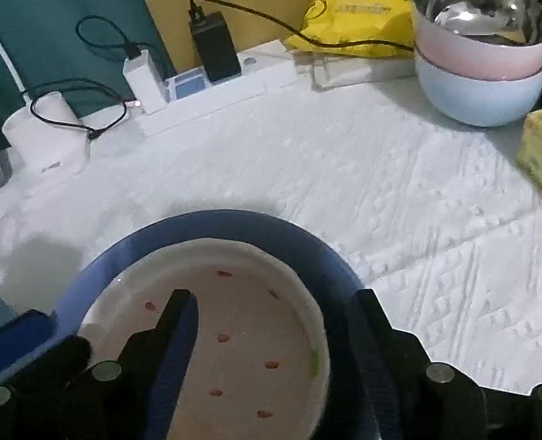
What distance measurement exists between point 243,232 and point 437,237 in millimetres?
136

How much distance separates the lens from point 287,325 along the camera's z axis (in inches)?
6.85

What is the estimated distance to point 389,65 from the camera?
1.151ft

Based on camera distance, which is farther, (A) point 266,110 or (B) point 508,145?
(A) point 266,110

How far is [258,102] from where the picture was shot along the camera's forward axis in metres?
0.392

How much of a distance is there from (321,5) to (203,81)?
0.155 meters

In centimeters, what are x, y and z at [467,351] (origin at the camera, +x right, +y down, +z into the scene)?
(11.0, 7.6, 19.0)

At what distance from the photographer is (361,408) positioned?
0.394 feet

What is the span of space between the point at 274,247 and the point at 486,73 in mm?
193

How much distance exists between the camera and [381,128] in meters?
0.323

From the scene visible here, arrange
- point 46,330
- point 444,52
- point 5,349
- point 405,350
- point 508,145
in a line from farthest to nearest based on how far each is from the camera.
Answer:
1. point 508,145
2. point 444,52
3. point 46,330
4. point 5,349
5. point 405,350

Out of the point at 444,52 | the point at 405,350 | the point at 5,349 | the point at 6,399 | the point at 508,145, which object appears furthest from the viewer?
the point at 508,145

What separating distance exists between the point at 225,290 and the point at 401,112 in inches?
9.44

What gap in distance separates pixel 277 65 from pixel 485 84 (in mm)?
222

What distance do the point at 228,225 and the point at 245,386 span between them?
8.1 cm

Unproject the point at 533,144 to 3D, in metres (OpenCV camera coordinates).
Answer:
(0.187, -0.051, 0.227)

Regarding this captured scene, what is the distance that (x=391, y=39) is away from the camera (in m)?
0.333

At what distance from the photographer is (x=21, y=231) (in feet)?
1.159

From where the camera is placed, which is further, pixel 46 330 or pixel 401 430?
pixel 46 330

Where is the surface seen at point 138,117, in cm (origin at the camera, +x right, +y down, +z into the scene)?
(-14.2, -10.9, 38.7)

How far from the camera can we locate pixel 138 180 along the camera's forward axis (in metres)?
0.358

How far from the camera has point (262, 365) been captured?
183 millimetres

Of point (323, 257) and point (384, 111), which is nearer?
point (323, 257)
